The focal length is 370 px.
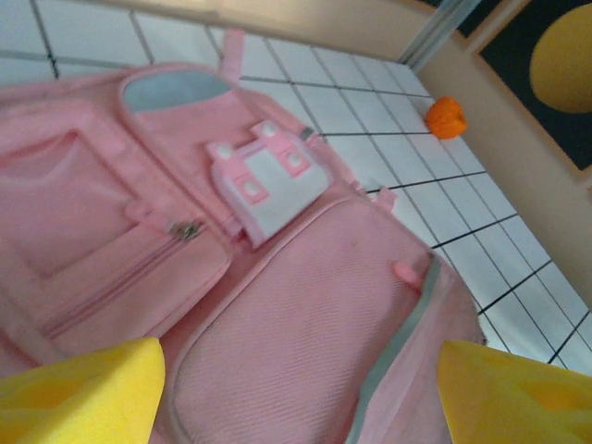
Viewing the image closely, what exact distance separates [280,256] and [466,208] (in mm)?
466

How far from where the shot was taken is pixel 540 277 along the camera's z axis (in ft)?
1.97

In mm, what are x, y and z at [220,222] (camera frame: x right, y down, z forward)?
(-48, -1, 239)

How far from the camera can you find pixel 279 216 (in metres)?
0.27

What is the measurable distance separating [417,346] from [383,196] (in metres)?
0.29

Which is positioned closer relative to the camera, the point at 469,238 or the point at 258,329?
the point at 258,329

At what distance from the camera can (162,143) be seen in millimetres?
250

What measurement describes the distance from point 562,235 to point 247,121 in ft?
2.21

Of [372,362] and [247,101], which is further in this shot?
[247,101]

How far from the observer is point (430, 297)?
0.26 m

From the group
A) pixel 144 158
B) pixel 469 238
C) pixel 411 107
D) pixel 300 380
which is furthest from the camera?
pixel 411 107

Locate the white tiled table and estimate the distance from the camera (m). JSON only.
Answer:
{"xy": [398, 171], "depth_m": 0.553}

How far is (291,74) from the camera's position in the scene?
550mm

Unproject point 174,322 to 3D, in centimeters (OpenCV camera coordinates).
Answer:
(-6.2, 5.1, 19.0)

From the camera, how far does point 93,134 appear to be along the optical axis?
23.0 centimetres

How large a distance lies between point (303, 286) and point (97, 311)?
0.12 meters

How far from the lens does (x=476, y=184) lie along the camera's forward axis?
67.0 centimetres

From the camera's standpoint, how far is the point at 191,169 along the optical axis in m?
0.25

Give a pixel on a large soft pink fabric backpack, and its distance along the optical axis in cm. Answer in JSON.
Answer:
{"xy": [277, 314], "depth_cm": 21.2}
